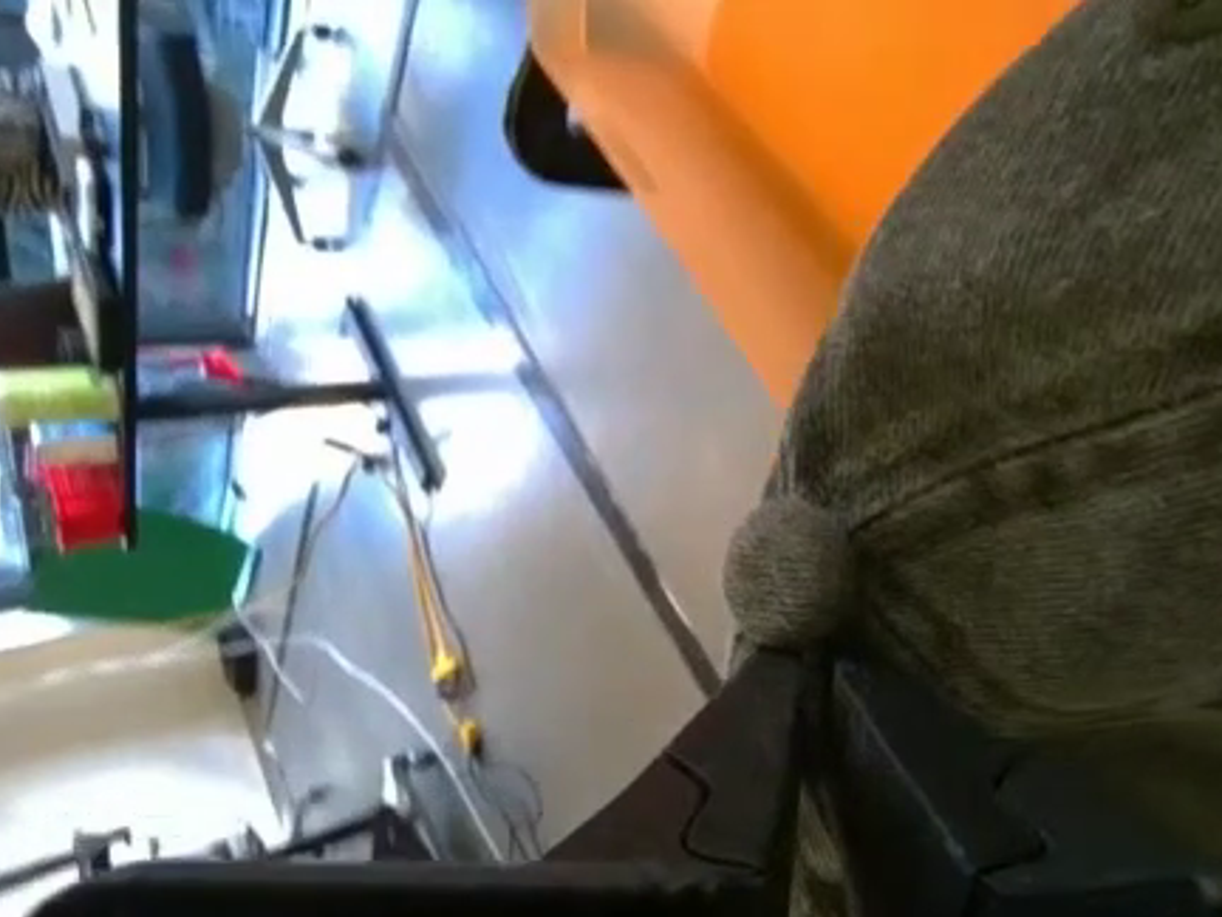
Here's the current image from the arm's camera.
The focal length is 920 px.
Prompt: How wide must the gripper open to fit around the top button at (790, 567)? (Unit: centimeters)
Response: 1.3 centimeters

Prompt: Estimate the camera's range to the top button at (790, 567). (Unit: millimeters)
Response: 99 millimeters

